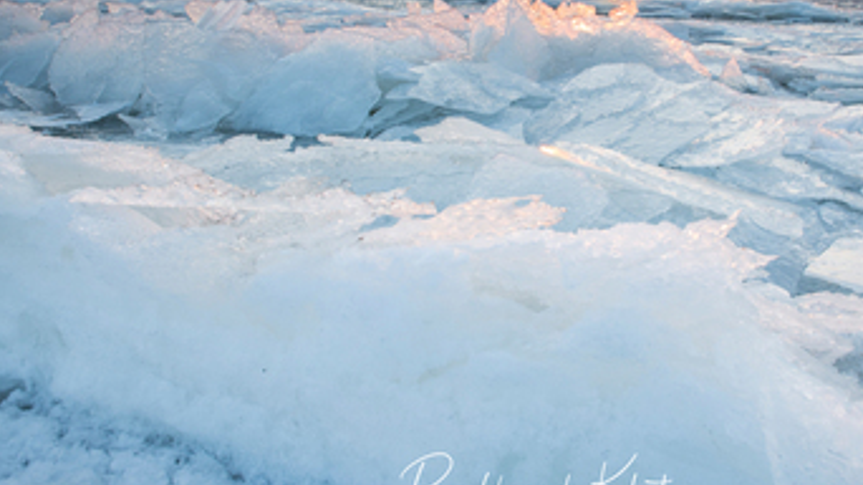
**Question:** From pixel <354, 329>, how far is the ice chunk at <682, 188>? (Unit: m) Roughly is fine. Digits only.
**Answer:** 1.4

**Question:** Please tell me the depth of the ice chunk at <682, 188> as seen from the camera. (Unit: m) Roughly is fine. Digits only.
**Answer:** 2.5

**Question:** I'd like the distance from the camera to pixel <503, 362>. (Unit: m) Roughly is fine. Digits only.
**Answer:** 1.3

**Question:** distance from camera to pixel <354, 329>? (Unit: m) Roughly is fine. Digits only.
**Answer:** 1.4

